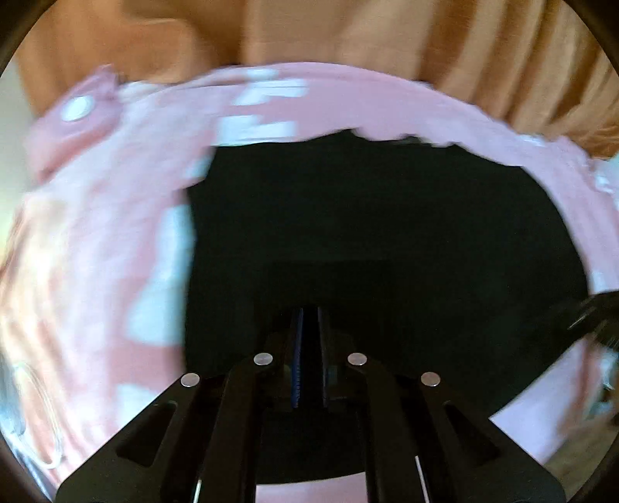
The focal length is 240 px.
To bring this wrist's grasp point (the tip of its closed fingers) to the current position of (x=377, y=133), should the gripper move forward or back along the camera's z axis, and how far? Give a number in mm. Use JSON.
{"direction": "forward", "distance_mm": 106}

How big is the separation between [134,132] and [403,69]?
44.1cm

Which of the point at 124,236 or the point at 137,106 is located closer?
the point at 124,236

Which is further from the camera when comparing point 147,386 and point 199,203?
point 199,203

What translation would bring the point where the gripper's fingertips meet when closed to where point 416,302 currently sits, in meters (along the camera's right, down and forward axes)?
(0.072, -0.001, 0.014)

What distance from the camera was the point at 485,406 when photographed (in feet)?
0.34

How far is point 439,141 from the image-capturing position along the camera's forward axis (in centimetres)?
24.4

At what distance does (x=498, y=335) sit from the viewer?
0.443ft

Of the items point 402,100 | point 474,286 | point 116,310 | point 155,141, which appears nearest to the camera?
point 116,310

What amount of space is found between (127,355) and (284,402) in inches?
4.85

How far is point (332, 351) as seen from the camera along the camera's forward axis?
86 millimetres

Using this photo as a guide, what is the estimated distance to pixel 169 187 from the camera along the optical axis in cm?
18.4

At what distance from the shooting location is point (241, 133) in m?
0.23

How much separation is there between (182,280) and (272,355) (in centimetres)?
9.5

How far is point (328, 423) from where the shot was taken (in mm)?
105

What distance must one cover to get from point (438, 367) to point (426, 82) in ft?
1.61

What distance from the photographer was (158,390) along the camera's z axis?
0.10m

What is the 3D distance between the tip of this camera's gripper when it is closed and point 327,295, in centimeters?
1.7

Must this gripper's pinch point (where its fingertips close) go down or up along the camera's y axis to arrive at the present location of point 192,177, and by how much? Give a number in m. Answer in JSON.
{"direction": "up", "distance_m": 0.103}

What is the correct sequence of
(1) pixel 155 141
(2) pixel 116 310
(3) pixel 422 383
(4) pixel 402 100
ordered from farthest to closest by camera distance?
(4) pixel 402 100, (1) pixel 155 141, (2) pixel 116 310, (3) pixel 422 383

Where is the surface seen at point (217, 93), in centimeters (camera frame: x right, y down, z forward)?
(-13.6, -23.7, 27.7)

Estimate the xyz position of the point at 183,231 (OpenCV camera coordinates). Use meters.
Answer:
(-0.095, -0.016, 0.162)

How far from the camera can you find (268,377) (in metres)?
0.07

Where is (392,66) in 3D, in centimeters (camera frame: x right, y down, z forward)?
(14.6, -32.3, 29.9)

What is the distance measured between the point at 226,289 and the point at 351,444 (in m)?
0.12

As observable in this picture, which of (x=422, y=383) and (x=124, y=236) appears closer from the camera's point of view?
(x=422, y=383)

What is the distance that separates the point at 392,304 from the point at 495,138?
0.39 metres
